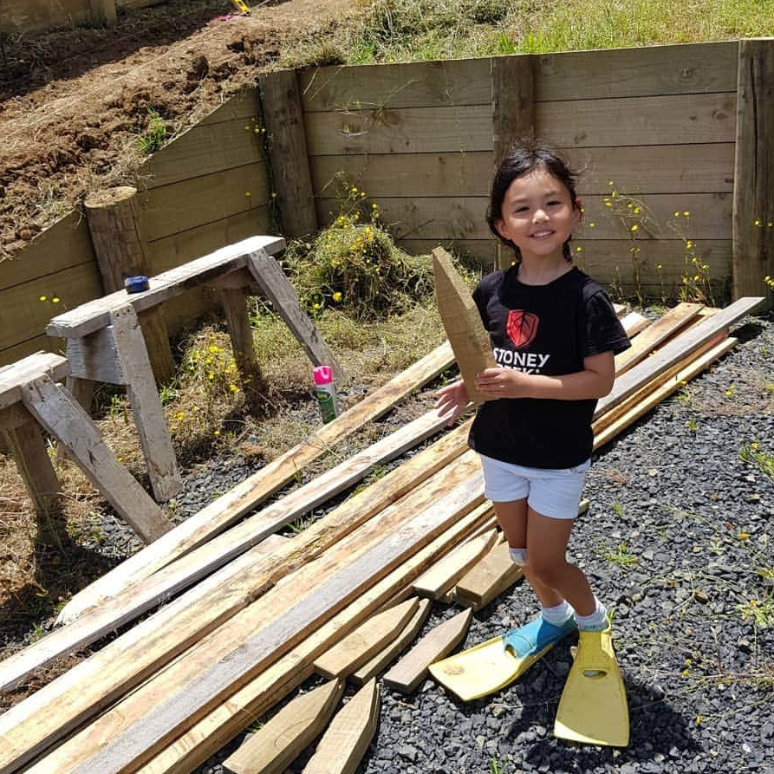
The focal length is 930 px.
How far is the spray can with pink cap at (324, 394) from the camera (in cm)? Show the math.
Opposite edges: (320, 365), (330, 422)
Real span ~ 33.9 cm
Span in the image = sqrt((330 - 320)**2 + (422 - 365)**2) = 58 px
Distance from the camera = focal length * real span / span in the image = 930 * 33.9 / 58 = 543.6 cm
